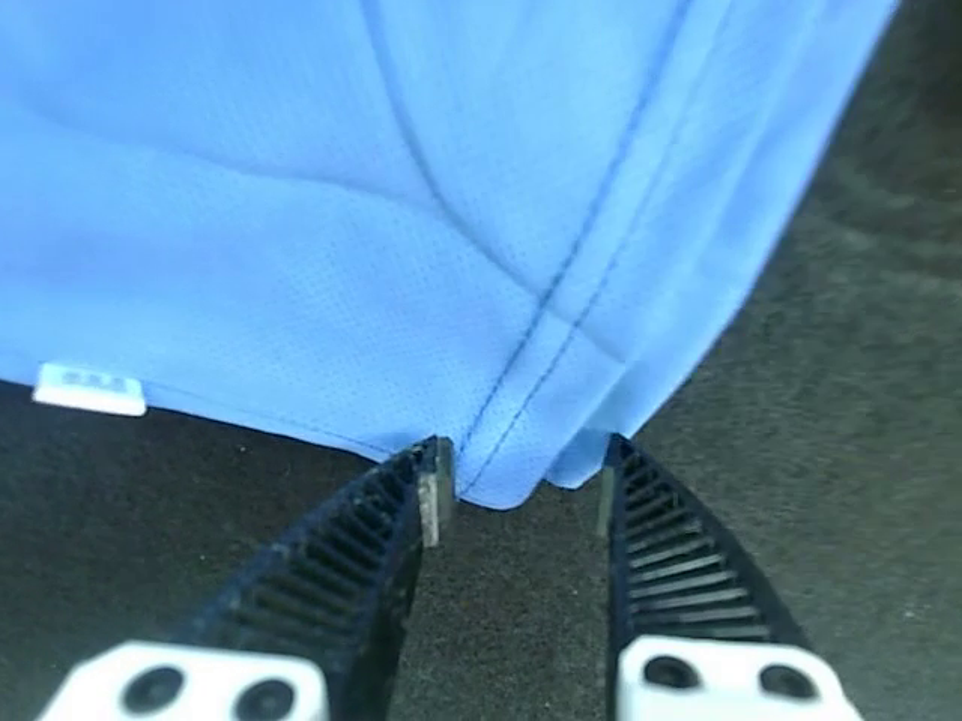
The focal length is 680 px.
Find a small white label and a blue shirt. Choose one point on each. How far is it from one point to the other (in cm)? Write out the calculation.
Small white label: at (90, 388), depth ≈ 13.3 cm
Blue shirt: at (453, 226), depth ≈ 12.5 cm
Gap across the image ≈ 7.7 cm
Depth gap = 13.3 - 12.5 = 0.8 cm
Total distance = √(gap across the image² + depth gap²) = √(7.7² + 0.8²) = 7.7 cm
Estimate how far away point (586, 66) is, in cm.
11.4
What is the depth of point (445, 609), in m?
0.17
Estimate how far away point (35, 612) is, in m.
0.18
